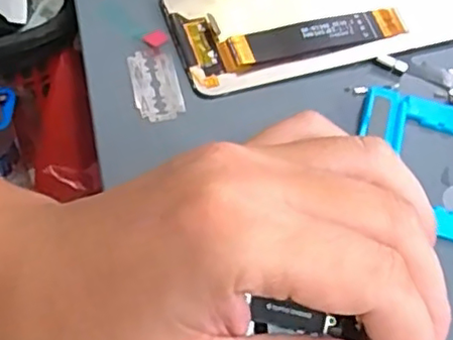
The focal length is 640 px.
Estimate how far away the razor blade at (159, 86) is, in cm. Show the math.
Edges: (147, 49), (163, 121)
Physical size: about 3.5 cm
Size in pixels = sqrt((163 - 147)^2 + (121 - 49)^2) = 74 px
Distance = focal length * physical size / size in pixels = 640 * 3.5 / 74 = 30.3 cm
